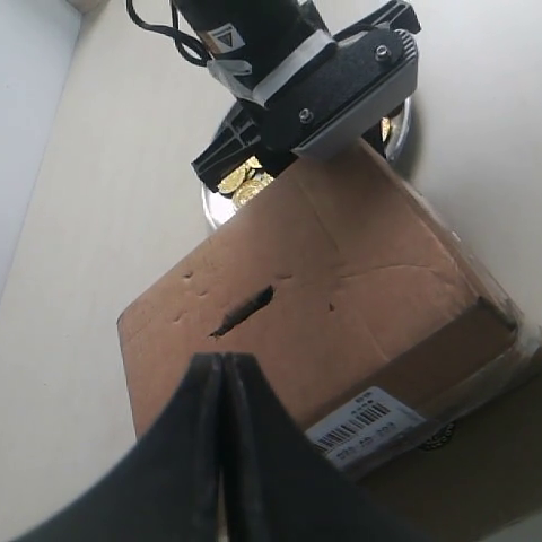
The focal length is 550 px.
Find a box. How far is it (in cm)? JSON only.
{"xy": [381, 333], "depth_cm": 24.1}
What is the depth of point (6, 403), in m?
0.606
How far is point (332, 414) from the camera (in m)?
0.250
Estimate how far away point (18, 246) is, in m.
0.737
